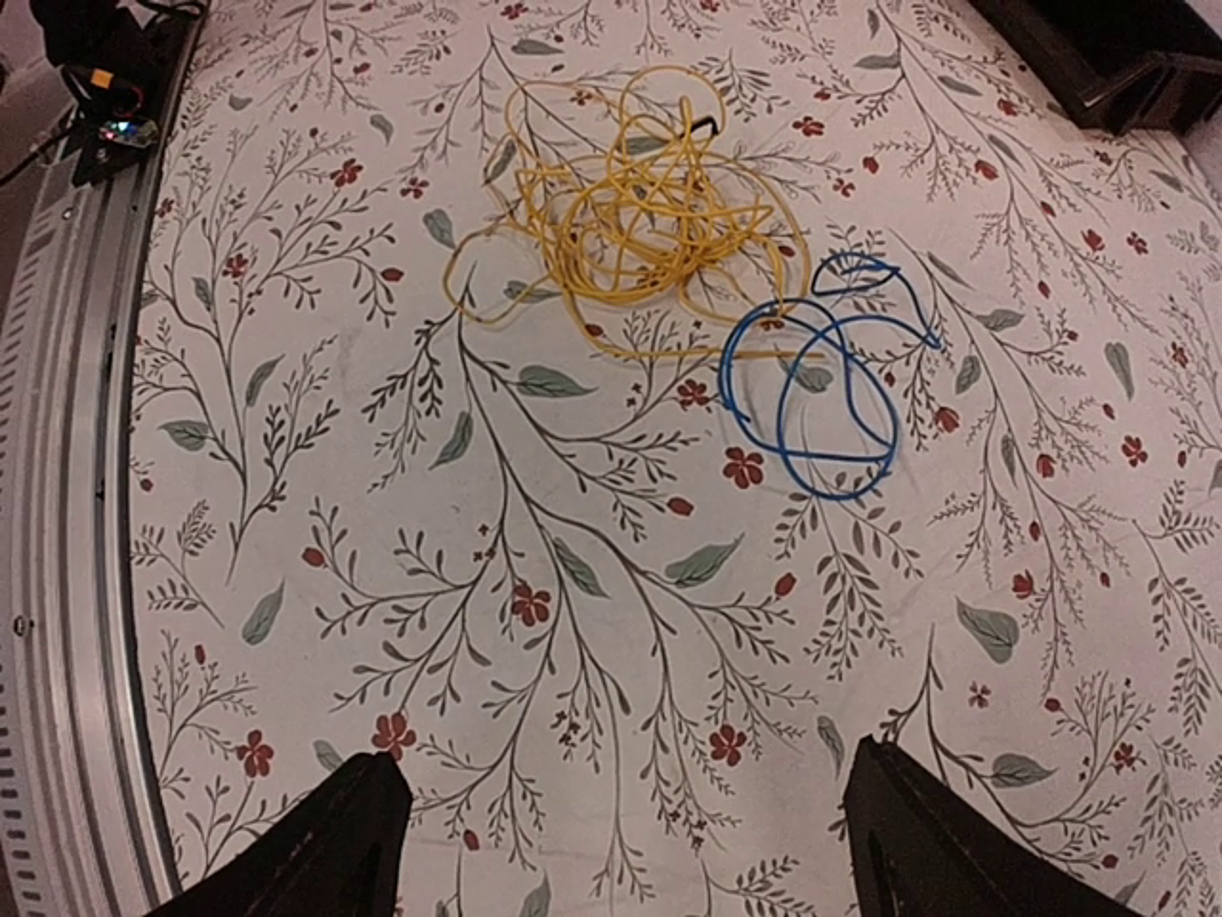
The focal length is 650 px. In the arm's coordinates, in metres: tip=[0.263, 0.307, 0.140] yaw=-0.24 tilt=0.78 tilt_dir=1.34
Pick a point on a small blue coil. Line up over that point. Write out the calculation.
Small blue coil: at (846, 266)
Going straight down, the gripper lands at: (627, 727)
Error right in the image: about 0.107 m
Error up in the image: about 0.191 m
Image right, in the arm's axes = (cos(yaw), sin(yaw)) = (cos(-0.24), sin(-0.24)) = (0.971, -0.238)
Image up, in the arm's axes = (-sin(yaw), cos(yaw)) = (0.238, 0.971)
Move = error right * image right + error up * image up = 0.107 * (0.971, -0.238) + 0.191 * (0.238, 0.971) = (0.149, 0.160) m
Target = tip + move = (0.263, 0.307) + (0.149, 0.160) = (0.412, 0.467) m
Distance to move = sqrt(0.149^2 + 0.160^2) = 0.219 m
Lined up already (within 0.02 m)? 0.219 >= 0.02, so no
